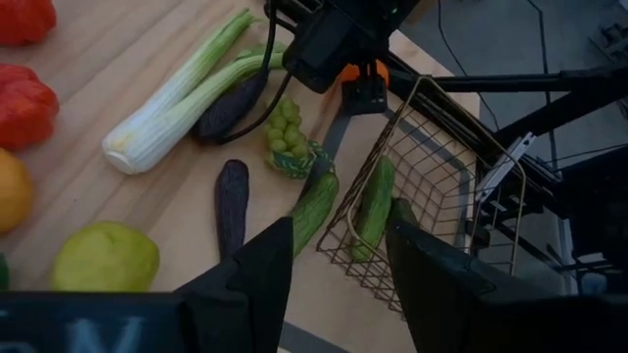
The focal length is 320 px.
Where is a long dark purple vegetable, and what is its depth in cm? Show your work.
Position in the image: (230, 191)
Endpoints: (215, 209), (245, 209)
Size in the image = 245 - 215 = 30 px
Real size ≈ 3.3 cm
Depth = focal length * real size / size in the image = 320 * 3.3 / 30 = 35.2 cm
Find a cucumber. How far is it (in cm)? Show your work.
Position in the image: (310, 212)
Endpoints: (297, 202), (323, 222)
Size in the image = sqrt((323 - 297)^2 + (222 - 202)^2) = 33 px
Real size ≈ 4.0 cm
Depth = focal length * real size / size in the image = 320 * 4.0 / 33 = 38.8 cm
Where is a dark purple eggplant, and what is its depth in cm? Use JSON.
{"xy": [226, 113], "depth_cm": 38.5}
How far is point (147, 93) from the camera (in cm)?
37.5
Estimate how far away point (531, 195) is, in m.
0.701
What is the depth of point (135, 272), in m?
0.255
